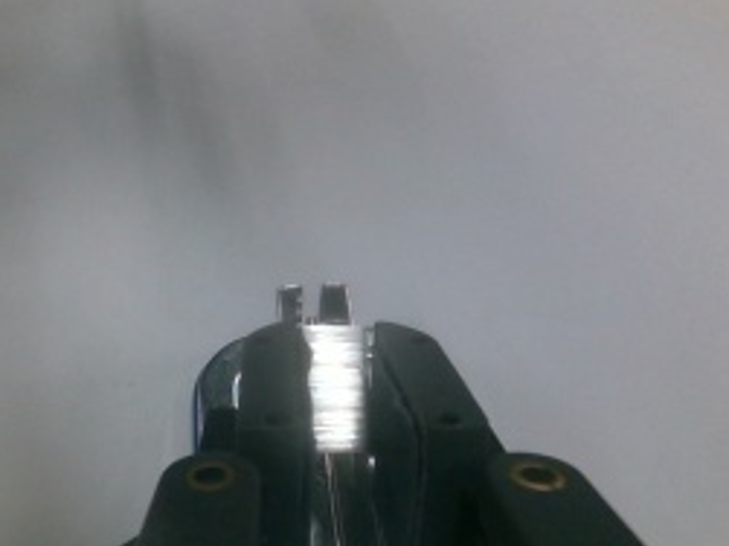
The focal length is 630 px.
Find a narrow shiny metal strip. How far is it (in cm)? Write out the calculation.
Position in the image: (335, 387)
Endpoints: (334, 326), (334, 451)
Apparent size = 451 − 326 = 125 px
Real size ≈ 2.0 cm
Depth = focal length × real size ÷ apparent size = 630 × 2.0 ÷ 125 = 10.1 cm
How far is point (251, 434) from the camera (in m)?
0.08
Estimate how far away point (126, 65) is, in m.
0.23
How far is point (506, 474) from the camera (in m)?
0.07
